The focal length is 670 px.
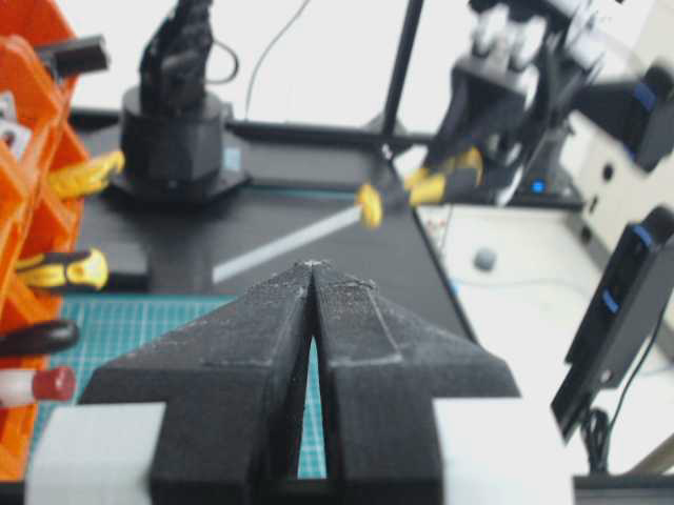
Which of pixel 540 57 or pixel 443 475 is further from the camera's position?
pixel 540 57

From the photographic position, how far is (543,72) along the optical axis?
418 millimetres

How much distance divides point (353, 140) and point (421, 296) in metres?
0.334

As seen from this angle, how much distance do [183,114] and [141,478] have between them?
0.715m

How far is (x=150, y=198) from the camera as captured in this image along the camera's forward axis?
2.383 feet

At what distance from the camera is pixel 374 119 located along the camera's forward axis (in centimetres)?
98.0

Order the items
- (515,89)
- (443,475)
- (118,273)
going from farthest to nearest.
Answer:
(118,273), (515,89), (443,475)

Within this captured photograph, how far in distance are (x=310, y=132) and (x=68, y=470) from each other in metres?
0.908

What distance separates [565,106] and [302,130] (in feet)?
1.763

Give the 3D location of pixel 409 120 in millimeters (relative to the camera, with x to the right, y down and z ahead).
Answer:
(124, -189, 984)

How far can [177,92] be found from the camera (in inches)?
27.95

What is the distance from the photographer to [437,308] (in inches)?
26.70

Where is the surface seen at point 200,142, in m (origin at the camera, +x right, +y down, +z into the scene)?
(-0.138, -0.118, 0.745)

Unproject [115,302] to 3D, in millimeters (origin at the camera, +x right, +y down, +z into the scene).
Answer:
(-188, 48, 603)

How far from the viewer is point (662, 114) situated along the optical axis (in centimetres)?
44.0

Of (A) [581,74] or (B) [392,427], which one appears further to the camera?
(A) [581,74]

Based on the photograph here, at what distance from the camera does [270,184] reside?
32.27 inches

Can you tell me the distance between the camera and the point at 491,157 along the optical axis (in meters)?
0.453

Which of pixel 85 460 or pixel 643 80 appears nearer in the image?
pixel 85 460

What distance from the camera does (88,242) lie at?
664mm

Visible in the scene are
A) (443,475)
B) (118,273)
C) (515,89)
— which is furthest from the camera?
(118,273)

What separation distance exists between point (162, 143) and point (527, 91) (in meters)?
0.445

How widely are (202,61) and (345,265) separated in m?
0.261
